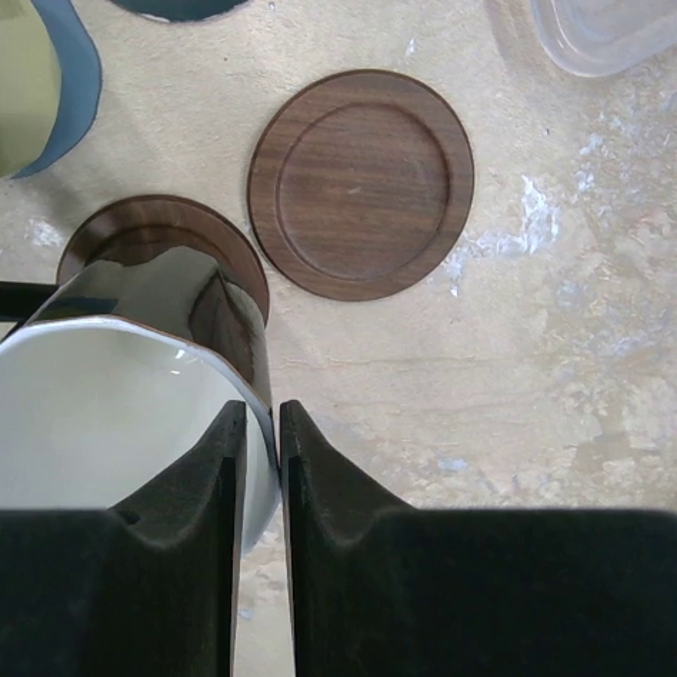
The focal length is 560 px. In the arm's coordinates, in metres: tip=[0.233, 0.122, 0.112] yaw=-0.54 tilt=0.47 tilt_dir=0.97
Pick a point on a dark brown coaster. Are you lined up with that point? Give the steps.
Dark brown coaster: at (157, 222)
Spot straight below the gripper: (256, 293)
Gap right in the picture ≈ -0.038 m
Gap up in the picture ≈ 0.031 m
Picture right, in the arm's axes = (cos(yaw), sin(yaw)) = (cos(-0.54), sin(-0.54)) = (0.858, -0.514)
Picture up, in the arm's axes = (-sin(yaw), cos(yaw)) = (0.514, 0.858)
Move = gap right * picture right + gap up * picture up = -0.038 * (0.858, -0.514) + 0.031 * (0.514, 0.858) = (-0.017, 0.046) m
Target = tip + move = (0.233, 0.122) + (-0.017, 0.046) = (0.216, 0.168) m
Distance to move = sqrt((-0.017)^2 + 0.046^2) = 0.049 m
Lined up (within 0.02 m)? 0.049 >= 0.02, so no
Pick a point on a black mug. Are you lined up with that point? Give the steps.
Black mug: at (86, 414)
Spot straight below the gripper: (256, 293)
Gap right in the picture ≈ -0.054 m
Gap up in the picture ≈ -0.014 m
Picture right, in the arm's axes = (cos(yaw), sin(yaw)) = (cos(-0.54), sin(-0.54)) = (0.858, -0.514)
Picture up, in the arm's axes = (-sin(yaw), cos(yaw)) = (0.514, 0.858)
Move = gap right * picture right + gap up * picture up = -0.054 * (0.858, -0.514) + (-0.014) * (0.514, 0.858) = (-0.054, 0.016) m
Target = tip + move = (0.233, 0.122) + (-0.054, 0.016) = (0.179, 0.138) m
Distance to move = sqrt((-0.054)^2 + 0.016^2) = 0.056 m
Lined up (within 0.02 m)? 0.056 >= 0.02, so no
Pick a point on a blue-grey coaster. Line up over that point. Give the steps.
Blue-grey coaster: at (72, 72)
Spot straight below the gripper: (256, 293)
Gap right in the picture ≈ -0.066 m
Gap up in the picture ≈ 0.085 m
Picture right, in the arm's axes = (cos(yaw), sin(yaw)) = (cos(-0.54), sin(-0.54)) = (0.858, -0.514)
Picture up, in the arm's axes = (-sin(yaw), cos(yaw)) = (0.514, 0.858)
Move = gap right * picture right + gap up * picture up = -0.066 * (0.858, -0.514) + 0.085 * (0.514, 0.858) = (-0.013, 0.107) m
Target = tip + move = (0.233, 0.122) + (-0.013, 0.107) = (0.220, 0.229) m
Distance to move = sqrt((-0.013)^2 + 0.107^2) = 0.108 m
Already lined up (within 0.02 m)? 0.108 >= 0.02, so no
